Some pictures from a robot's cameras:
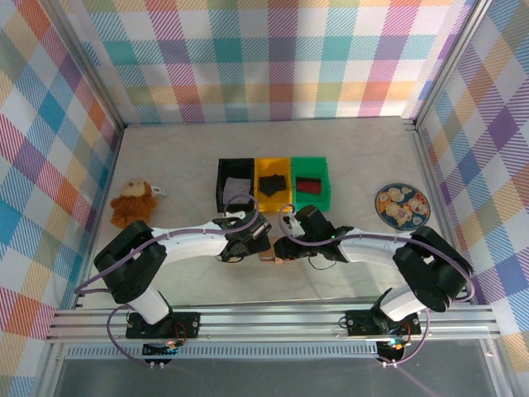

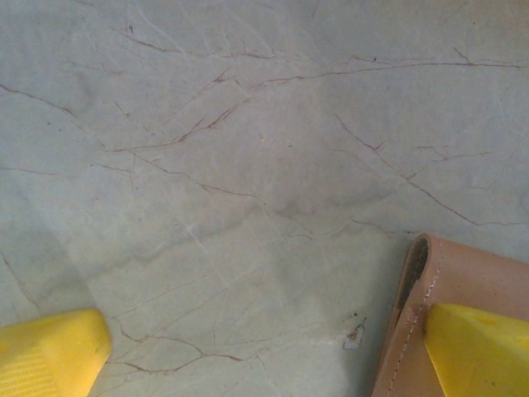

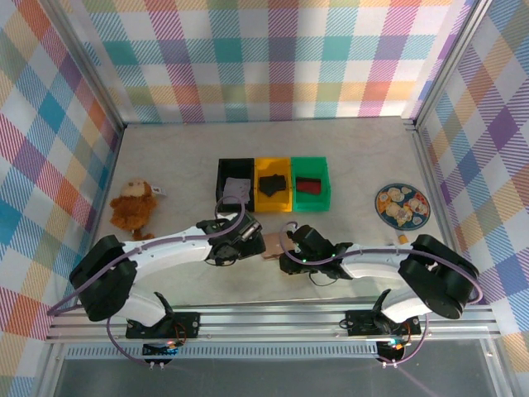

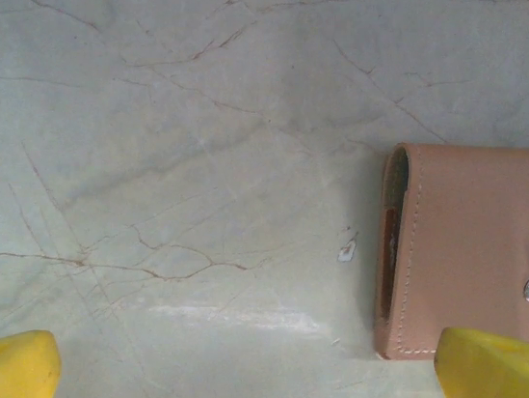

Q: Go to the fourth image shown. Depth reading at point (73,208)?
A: ~107mm.
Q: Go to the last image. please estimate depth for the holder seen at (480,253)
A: ~130mm.
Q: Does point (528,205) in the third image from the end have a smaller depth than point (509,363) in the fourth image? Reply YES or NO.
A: NO.
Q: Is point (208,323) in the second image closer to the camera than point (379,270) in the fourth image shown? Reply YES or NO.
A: YES.
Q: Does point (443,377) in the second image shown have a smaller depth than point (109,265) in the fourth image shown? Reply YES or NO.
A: YES.
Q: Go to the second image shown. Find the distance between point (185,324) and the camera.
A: ~95mm.
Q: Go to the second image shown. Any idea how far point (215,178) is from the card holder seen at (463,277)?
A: ~76mm.
